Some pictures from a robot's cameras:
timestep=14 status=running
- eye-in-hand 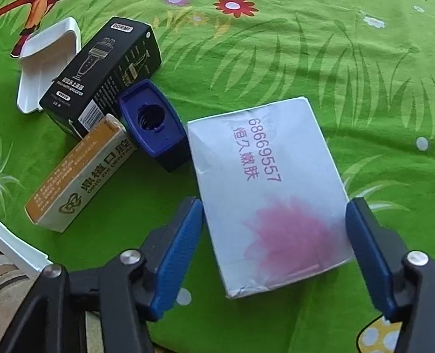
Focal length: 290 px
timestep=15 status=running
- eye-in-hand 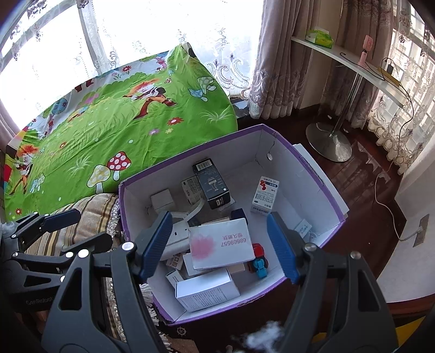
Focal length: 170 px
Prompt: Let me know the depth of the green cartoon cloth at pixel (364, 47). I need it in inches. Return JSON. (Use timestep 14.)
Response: {"result_in": 7.5}

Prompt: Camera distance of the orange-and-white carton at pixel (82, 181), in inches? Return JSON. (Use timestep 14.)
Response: {"result_in": 6.1}

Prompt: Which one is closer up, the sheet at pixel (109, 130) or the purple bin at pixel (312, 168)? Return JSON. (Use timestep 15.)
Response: {"result": "purple bin"}

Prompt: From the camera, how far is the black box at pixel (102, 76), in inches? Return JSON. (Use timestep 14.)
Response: {"result_in": 6.1}

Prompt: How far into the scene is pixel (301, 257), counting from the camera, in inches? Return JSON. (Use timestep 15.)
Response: {"result_in": 2.7}

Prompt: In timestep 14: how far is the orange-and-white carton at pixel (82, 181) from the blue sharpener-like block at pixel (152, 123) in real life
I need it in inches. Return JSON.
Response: {"result_in": 2.2}

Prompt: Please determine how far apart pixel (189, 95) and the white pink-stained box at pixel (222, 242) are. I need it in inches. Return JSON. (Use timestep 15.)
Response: {"result_in": 13.6}

